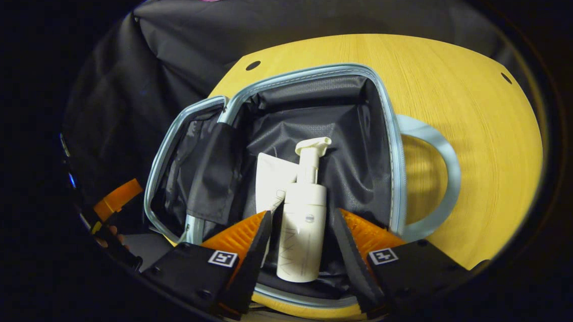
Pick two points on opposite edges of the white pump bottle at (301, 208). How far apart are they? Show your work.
Physical size ~ 4.3 cm
Edge pixels: (283, 206), (326, 211)
Apparent size = sqrt((326 - 283)**2 + (211 - 206)**2) = 43 px
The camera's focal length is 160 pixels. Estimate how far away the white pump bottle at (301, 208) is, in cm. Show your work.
Distance = focal length * physical size / apparent size = 160 * 4.3 / 43 = 16.0 cm
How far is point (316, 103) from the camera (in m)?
0.243
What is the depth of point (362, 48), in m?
0.348
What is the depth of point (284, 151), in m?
0.244
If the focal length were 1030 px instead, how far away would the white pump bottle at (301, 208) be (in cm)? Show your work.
Distance = focal length * physical size / apparent size = 1030 * 4.3 / 43 = 103.0 cm
